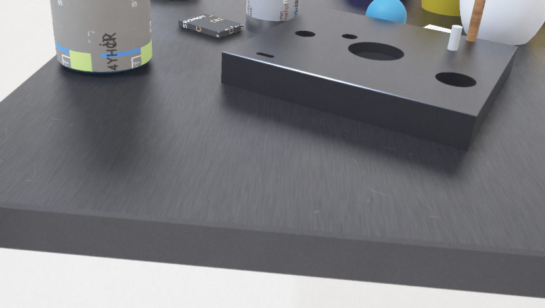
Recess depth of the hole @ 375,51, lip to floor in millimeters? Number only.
9
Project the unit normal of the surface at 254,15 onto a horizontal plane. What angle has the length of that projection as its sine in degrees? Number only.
89
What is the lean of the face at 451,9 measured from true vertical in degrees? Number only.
9
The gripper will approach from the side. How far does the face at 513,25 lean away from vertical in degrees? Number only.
15
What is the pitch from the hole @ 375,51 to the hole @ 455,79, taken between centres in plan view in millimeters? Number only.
72
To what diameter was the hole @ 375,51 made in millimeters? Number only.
44
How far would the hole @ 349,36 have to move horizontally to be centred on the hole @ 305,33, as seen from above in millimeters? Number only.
37
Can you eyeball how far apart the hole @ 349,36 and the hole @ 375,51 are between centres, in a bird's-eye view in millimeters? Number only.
38
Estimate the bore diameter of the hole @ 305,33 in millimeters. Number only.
17
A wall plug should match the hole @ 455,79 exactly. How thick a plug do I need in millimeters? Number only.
29
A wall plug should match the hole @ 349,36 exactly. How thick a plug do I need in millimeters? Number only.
13
